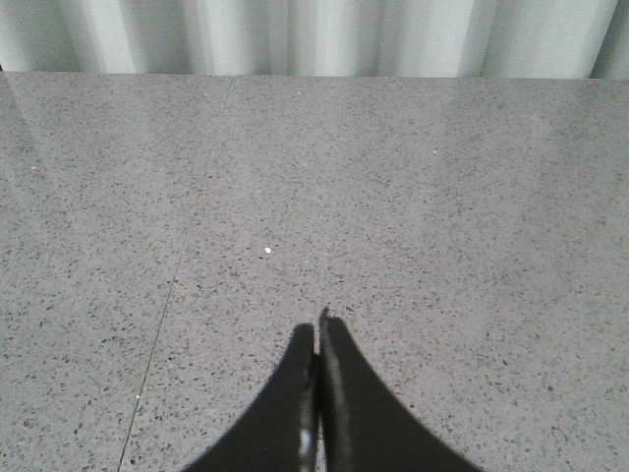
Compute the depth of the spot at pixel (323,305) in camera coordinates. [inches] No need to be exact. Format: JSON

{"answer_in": 13}

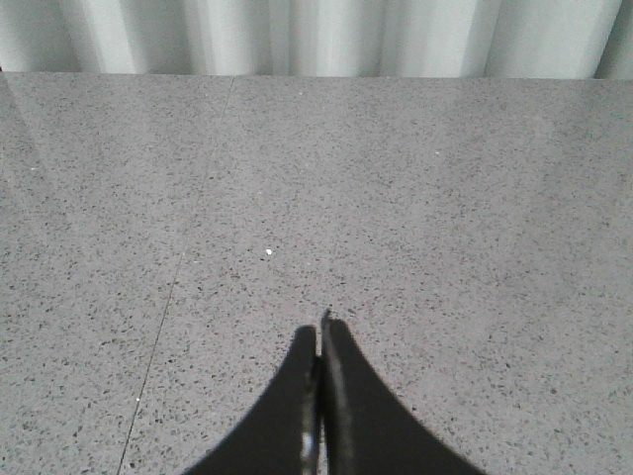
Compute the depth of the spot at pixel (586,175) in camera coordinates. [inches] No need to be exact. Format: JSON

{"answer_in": 18}

